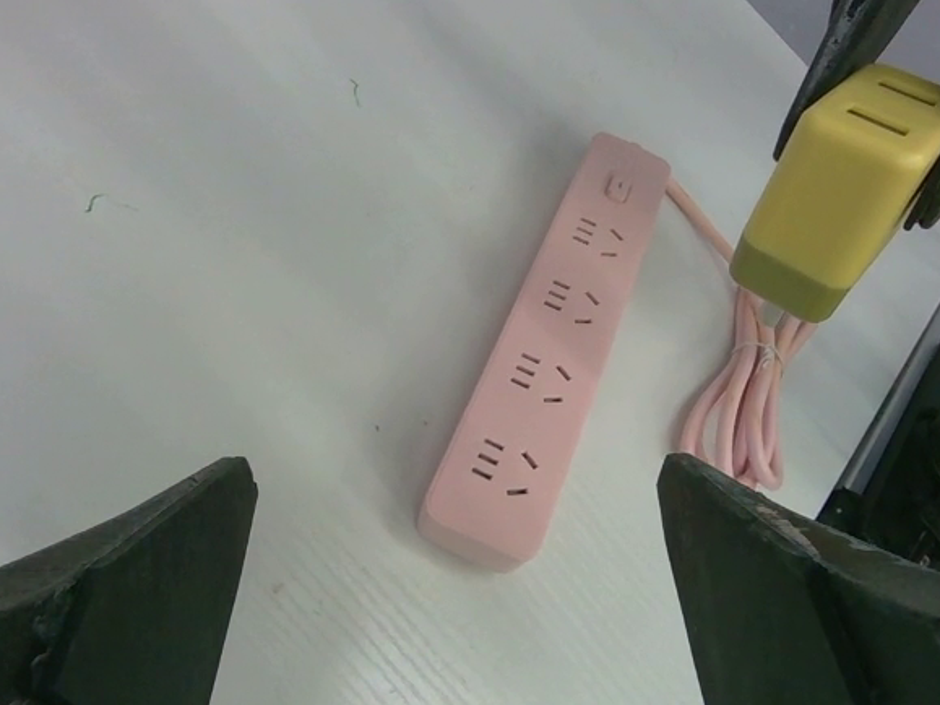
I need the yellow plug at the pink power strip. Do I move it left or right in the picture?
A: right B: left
B: left
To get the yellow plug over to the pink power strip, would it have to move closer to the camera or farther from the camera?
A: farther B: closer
A: farther
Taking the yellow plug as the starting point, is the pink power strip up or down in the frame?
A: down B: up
A: down
